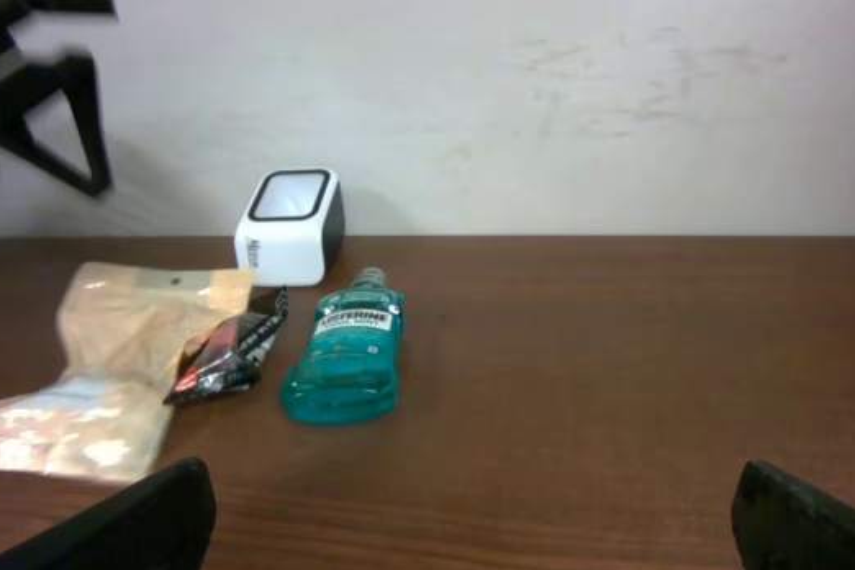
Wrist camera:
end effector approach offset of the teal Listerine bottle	224 mm
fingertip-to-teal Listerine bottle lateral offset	left by 84 mm
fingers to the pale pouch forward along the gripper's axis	163 mm
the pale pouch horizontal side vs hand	left
